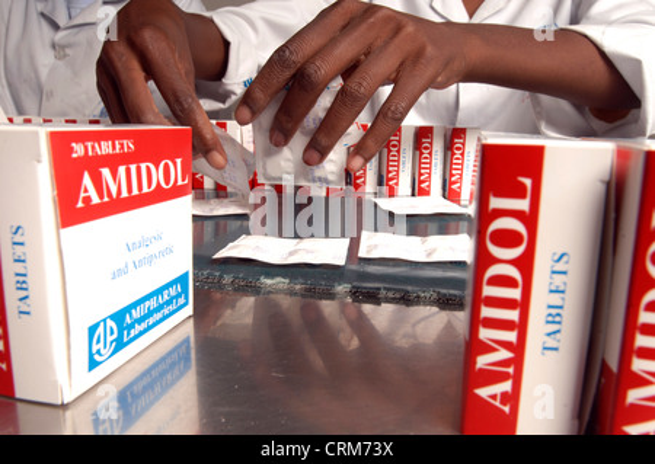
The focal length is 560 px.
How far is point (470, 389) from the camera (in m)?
0.20
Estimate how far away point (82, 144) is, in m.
0.22
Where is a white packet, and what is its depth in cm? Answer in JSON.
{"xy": [288, 250], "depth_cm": 37.2}
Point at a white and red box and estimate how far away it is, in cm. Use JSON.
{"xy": [534, 282], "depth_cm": 19.6}
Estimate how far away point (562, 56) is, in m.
0.46
